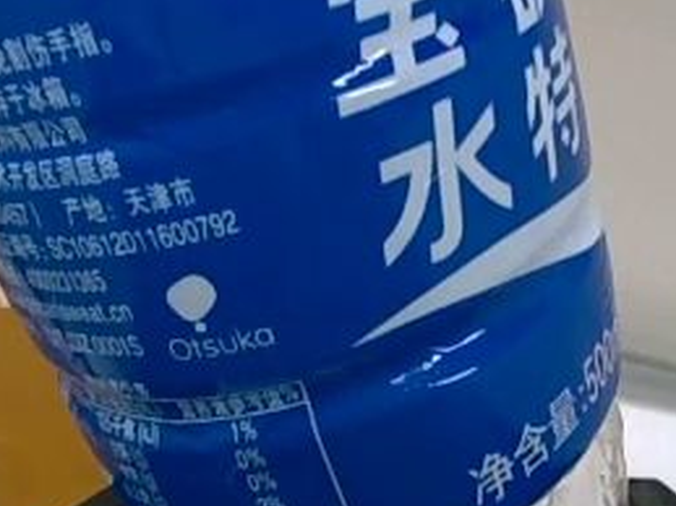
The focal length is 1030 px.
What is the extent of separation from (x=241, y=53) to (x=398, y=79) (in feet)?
0.043

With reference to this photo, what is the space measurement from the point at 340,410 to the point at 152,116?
0.101 ft

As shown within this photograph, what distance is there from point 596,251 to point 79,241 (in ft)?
0.169

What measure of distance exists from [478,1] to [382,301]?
27mm

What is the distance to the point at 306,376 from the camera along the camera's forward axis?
9.3 centimetres

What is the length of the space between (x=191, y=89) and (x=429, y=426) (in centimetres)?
3.7

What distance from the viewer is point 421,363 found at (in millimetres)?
95

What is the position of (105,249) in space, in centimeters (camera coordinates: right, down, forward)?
(-2.0, 0.0, 9.0)

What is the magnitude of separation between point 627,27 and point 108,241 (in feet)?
1.643

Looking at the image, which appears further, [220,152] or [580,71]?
[580,71]

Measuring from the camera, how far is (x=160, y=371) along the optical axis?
95 millimetres

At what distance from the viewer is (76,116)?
0.086m

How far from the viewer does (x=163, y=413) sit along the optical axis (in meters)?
0.098

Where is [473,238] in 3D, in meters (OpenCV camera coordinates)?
(0.012, -0.001, 0.093)

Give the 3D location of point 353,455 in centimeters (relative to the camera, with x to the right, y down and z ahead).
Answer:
(0.2, 1.9, 9.5)

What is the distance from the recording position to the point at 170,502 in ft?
0.339

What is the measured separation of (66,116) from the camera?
8.6 centimetres

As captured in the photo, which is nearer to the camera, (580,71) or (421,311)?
(421,311)

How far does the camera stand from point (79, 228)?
0.297ft

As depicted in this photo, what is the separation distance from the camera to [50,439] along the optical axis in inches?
17.55
